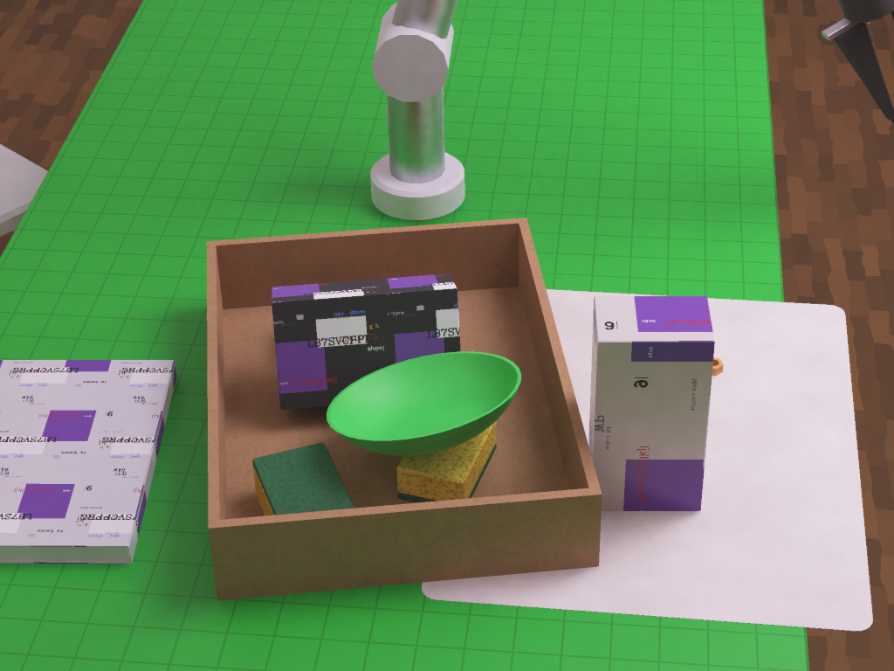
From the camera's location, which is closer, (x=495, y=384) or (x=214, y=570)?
(x=214, y=570)

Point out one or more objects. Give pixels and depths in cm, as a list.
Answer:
- box (650, 400): 142.7 cm

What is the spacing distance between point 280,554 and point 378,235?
407 mm

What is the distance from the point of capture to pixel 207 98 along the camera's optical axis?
2081mm

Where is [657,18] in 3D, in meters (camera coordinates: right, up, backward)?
(0.256, 0.385, -2.224)

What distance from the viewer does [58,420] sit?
1.58 m

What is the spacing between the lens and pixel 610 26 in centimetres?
220.9

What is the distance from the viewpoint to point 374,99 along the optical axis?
207.2 centimetres

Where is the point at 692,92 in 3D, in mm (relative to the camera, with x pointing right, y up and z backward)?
(278, 276, -2072)

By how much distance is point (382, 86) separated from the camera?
70.00 inches

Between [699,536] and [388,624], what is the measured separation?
0.27 m

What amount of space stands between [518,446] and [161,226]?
507mm

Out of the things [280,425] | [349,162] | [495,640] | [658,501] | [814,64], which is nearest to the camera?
[495,640]

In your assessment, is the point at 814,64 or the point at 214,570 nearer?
the point at 214,570

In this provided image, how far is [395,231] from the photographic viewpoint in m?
1.71

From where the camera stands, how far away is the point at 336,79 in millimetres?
2113

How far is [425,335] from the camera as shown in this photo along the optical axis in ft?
5.14

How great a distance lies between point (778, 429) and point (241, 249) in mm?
517
